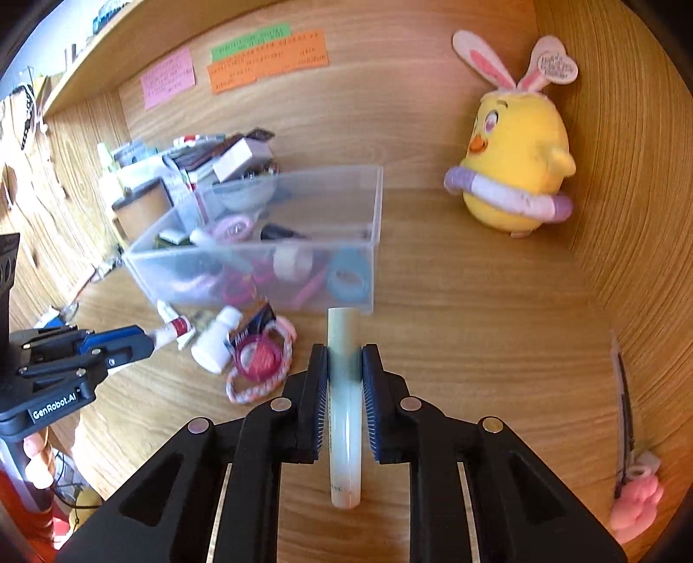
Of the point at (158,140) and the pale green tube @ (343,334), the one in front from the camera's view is the pale green tube @ (343,334).
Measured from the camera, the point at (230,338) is 18.2 cm away.
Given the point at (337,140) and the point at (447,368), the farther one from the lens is the point at (337,140).
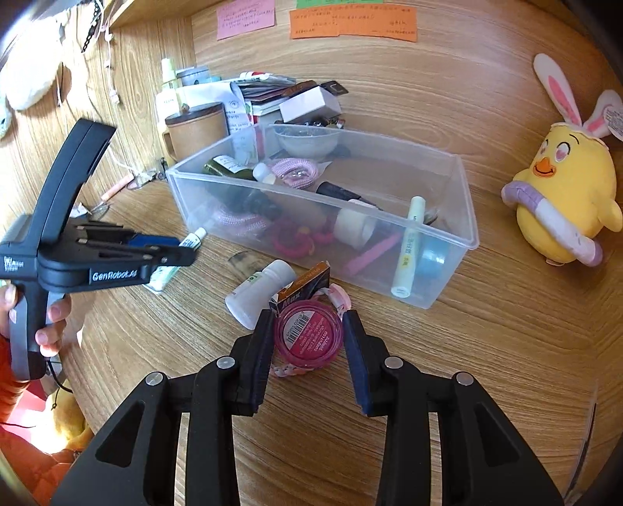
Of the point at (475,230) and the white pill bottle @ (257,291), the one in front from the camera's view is the point at (475,230).
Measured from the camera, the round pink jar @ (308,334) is 12.5 cm away.
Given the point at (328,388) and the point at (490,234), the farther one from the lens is the point at (490,234).
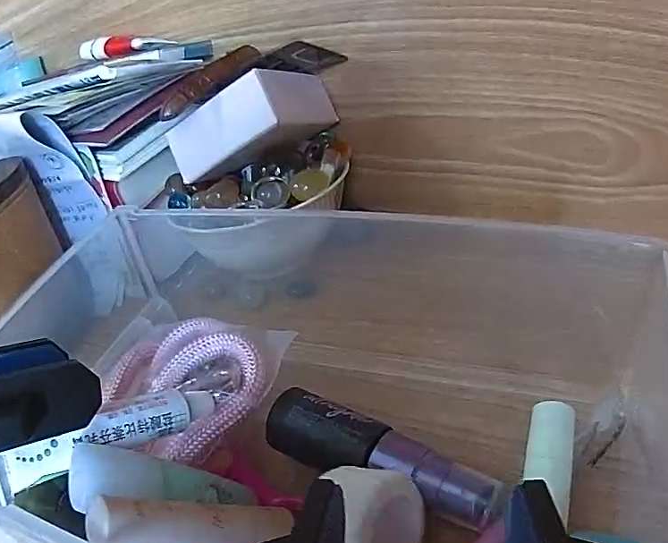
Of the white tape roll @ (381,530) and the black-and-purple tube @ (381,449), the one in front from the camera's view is the white tape roll.
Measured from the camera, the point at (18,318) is 21.3 cm away.
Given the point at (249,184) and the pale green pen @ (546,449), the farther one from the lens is the point at (249,184).
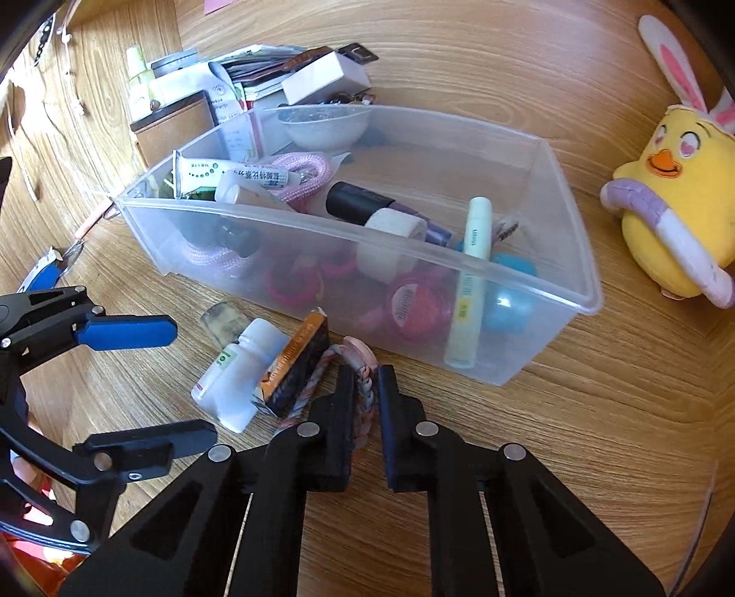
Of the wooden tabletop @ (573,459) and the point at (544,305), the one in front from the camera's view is the point at (544,305).
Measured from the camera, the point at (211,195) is 12.4 cm away.
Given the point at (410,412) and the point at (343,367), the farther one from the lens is the point at (343,367).
